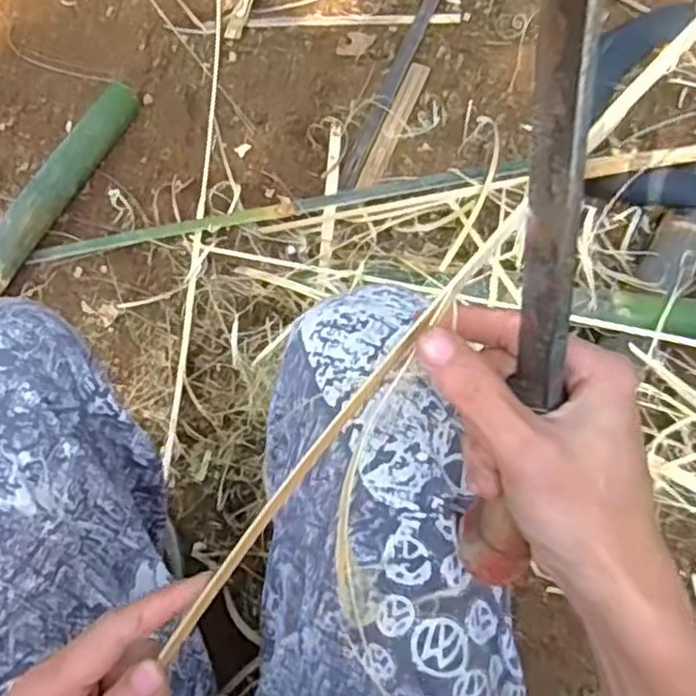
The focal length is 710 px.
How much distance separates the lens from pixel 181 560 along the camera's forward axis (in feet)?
2.481

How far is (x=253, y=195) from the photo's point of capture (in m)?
0.961

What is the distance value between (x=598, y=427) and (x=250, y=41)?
36.54 inches

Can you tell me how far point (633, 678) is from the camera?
309 mm

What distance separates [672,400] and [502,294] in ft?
0.732

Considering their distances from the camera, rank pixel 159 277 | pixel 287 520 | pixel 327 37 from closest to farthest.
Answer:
pixel 287 520, pixel 159 277, pixel 327 37

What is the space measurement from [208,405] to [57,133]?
0.486m

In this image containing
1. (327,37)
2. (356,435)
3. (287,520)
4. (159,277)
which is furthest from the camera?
(327,37)

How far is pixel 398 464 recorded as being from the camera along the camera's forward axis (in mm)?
400

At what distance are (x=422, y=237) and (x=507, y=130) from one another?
218mm

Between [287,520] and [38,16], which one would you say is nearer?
[287,520]

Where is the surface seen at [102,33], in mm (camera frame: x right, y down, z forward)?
(-387, -496, 1045)

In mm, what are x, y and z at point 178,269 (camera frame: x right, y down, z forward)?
(-225, -105, 916)

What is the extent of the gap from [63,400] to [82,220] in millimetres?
592

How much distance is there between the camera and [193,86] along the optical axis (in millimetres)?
1013

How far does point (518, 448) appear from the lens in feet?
0.912

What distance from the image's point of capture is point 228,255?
0.927 metres

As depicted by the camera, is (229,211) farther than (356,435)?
Yes

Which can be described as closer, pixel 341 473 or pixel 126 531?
pixel 341 473

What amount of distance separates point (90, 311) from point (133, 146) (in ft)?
0.850

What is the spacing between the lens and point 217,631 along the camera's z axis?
760 mm

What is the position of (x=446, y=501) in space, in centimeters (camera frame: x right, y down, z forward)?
(5.3, 8.3, 40.8)

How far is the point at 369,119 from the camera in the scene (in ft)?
3.265
